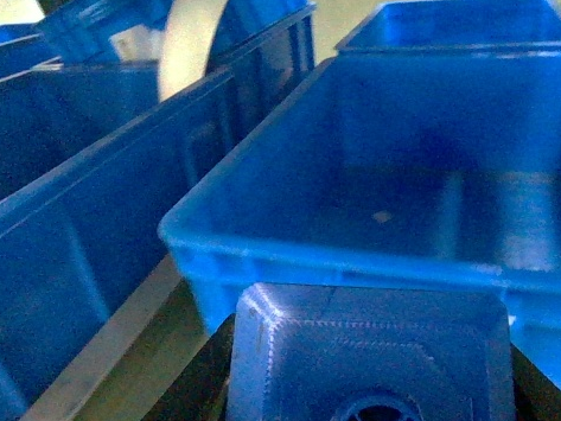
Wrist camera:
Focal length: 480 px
Is pixel (535, 263) or is pixel (284, 256) the farther one from the camera?
Pixel (535, 263), it's more distant.

Would you say pixel (522, 185) is behind pixel (316, 389), depth-wise, from the camera's view? Answer yes or no.
Yes

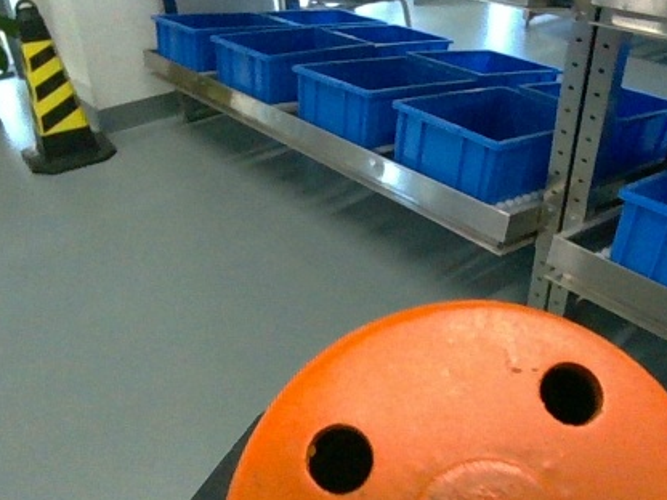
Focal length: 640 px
Is pixel (470, 202) or is the orange cap near (485, 481) the farther one from the camera?
Pixel (470, 202), it's more distant.

Would you say pixel (480, 364) is behind pixel (408, 64), depth-wise, from the camera's view? Answer yes or no.
No

